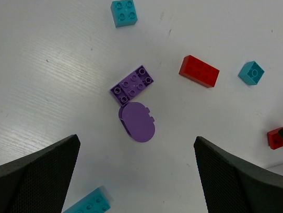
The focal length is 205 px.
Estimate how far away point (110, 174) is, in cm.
32.3
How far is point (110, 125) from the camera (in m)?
0.32
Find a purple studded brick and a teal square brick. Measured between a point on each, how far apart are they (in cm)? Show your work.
Purple studded brick: pixel (131, 84), depth: about 30.5 cm
Teal square brick: pixel (124, 12), depth: about 29.6 cm
Offset in the image plane: about 10.4 cm
Depth offset = 30.5 - 29.6 = 0.9 cm
Distance = sqrt(offset in the image plane^2 + depth offset^2) = sqrt(10.4^2 + 0.9^2) = 10.4 cm
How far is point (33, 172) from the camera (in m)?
0.09
